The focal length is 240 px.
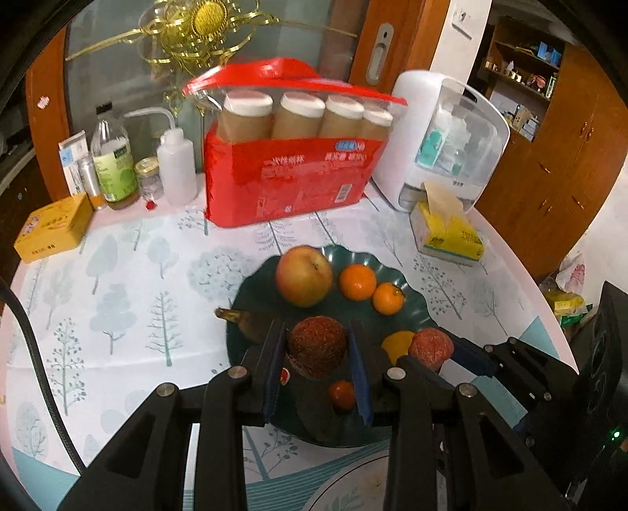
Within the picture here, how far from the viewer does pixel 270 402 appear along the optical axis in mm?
72

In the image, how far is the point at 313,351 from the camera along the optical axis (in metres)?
0.10

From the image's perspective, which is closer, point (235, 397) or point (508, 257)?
point (235, 397)

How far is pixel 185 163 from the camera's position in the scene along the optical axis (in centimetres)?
31.7

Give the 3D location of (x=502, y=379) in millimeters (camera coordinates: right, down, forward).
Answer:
(133, 79, 116)

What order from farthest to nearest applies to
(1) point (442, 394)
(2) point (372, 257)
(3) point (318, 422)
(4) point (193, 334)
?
(2) point (372, 257) > (4) point (193, 334) > (3) point (318, 422) > (1) point (442, 394)

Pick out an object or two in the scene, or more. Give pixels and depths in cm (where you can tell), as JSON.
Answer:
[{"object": "dark green wavy plate", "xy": [251, 287], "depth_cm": 25.8}, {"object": "dark red lychee", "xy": [317, 348], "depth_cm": 10.5}, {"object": "yellow tin", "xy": [53, 228]}, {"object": "apple", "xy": [303, 276], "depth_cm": 23.9}, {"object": "pale patterned plate", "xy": [353, 488]}, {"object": "white dispenser", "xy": [444, 142], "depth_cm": 41.0}]

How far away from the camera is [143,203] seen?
350 mm

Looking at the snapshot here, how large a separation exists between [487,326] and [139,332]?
496 mm

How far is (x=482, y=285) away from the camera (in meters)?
0.37

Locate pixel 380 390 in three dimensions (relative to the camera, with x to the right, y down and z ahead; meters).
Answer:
(0.023, 0.041, 0.072)

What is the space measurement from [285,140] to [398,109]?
0.721ft

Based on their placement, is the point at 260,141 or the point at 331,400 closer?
the point at 331,400

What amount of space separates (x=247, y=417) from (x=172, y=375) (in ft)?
0.63

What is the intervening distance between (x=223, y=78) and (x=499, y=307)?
54.2 centimetres

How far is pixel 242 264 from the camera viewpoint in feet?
1.01

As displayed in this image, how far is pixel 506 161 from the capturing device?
3.917 feet

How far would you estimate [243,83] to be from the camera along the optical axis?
0.638 ft
